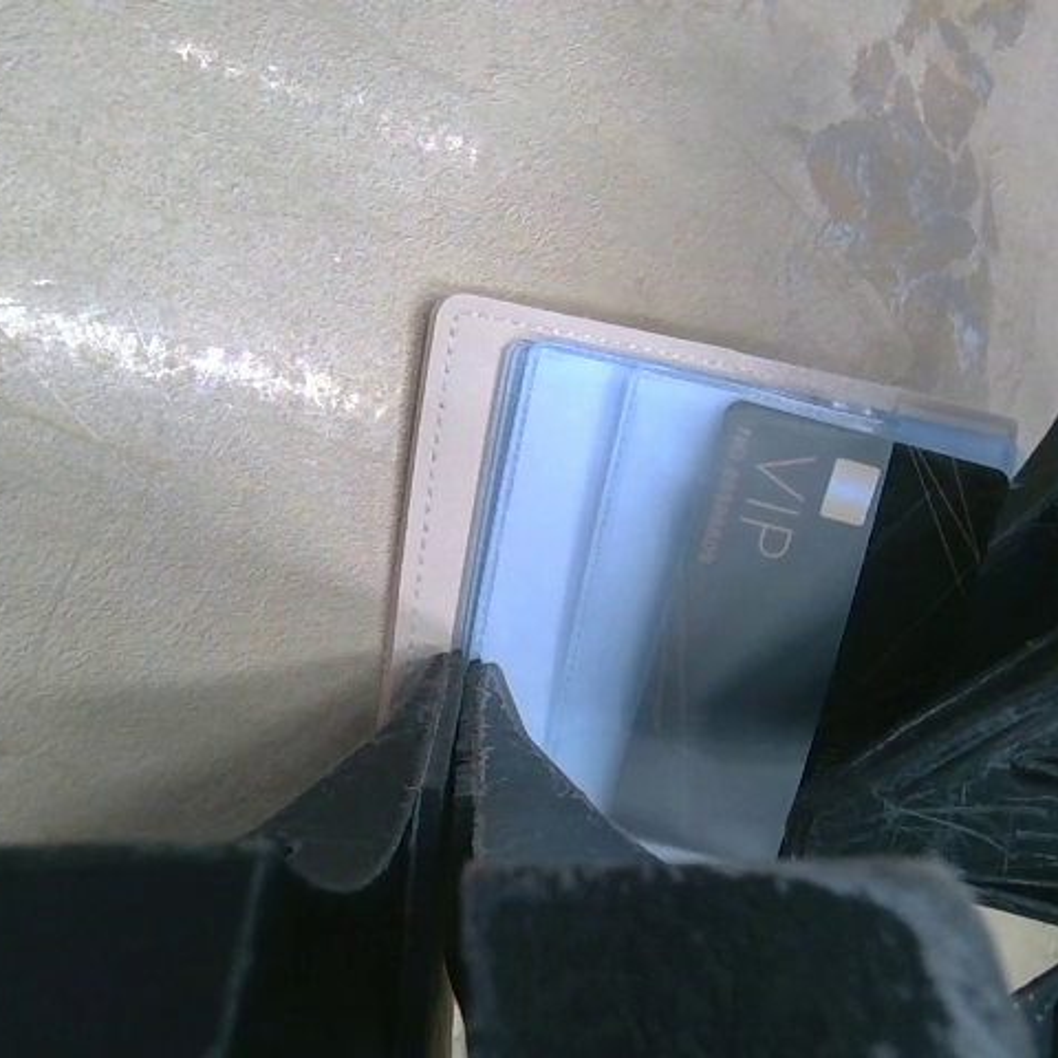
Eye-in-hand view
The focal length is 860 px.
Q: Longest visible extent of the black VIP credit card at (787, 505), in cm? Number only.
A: 8.1
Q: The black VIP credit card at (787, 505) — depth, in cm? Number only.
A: 15.2
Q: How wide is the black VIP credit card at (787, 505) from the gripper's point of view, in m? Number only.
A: 0.032
